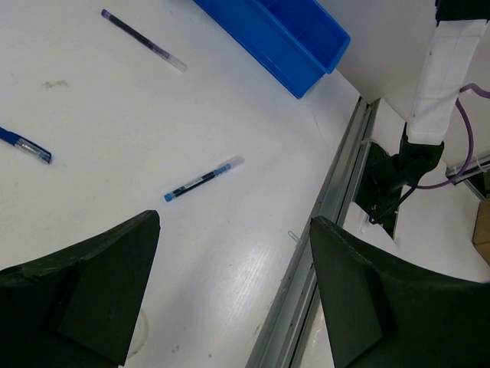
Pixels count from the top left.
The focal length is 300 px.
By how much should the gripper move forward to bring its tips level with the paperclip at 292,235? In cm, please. 15.3 centimetres along the approach axis.
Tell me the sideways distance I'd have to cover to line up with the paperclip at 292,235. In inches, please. 3.1 inches right or so.
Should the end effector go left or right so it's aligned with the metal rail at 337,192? right
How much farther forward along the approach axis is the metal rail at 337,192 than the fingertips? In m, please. 0.266 metres more.
